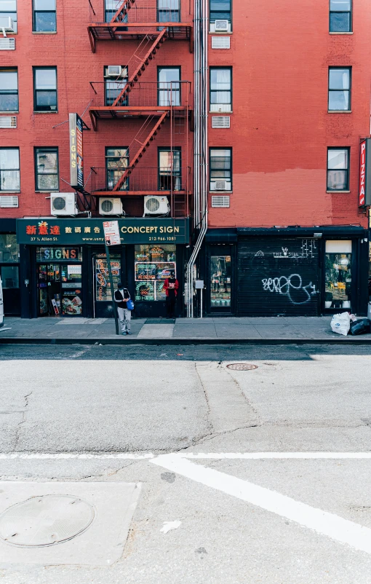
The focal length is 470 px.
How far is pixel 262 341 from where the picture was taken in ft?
44.4

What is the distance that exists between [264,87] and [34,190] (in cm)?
943

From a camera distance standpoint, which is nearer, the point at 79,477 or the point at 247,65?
the point at 79,477

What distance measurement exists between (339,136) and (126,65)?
8.32m

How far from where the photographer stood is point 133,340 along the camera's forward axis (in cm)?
1365

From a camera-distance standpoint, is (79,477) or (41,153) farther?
(41,153)

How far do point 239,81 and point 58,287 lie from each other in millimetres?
10340

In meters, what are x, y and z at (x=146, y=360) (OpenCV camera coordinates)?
(-0.91, 1.61, 11.02)

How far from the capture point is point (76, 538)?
3922 millimetres

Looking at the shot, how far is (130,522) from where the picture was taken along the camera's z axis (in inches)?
164

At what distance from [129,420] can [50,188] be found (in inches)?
523

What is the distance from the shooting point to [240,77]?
17.5 metres

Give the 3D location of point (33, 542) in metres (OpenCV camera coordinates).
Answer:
(-1.25, 2.06, 3.87)

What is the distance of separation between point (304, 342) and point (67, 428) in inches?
342

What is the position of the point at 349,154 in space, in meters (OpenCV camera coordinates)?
(6.16, -5.18, 17.66)

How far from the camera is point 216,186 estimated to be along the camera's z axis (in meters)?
17.6

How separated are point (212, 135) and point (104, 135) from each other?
13.3 feet

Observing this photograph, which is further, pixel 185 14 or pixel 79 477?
pixel 185 14

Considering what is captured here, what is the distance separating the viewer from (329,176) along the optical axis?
697 inches

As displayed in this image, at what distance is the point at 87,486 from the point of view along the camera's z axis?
482cm

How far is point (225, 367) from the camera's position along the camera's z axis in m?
10.3
